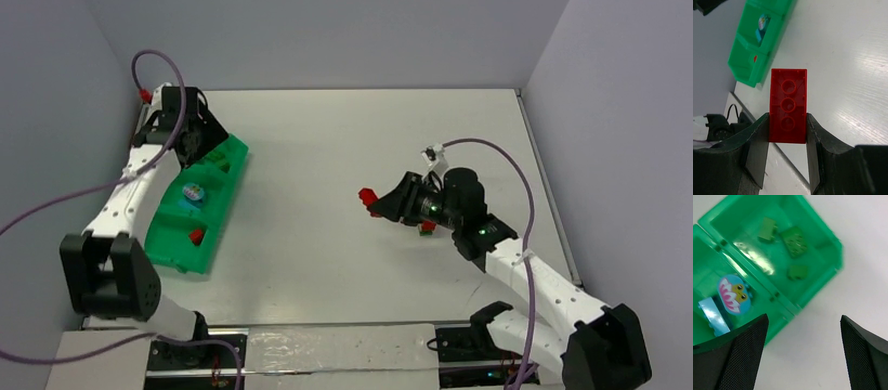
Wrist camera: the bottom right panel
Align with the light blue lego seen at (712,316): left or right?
Left, no doubt.

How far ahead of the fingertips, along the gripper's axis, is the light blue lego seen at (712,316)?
Something like 57 mm.

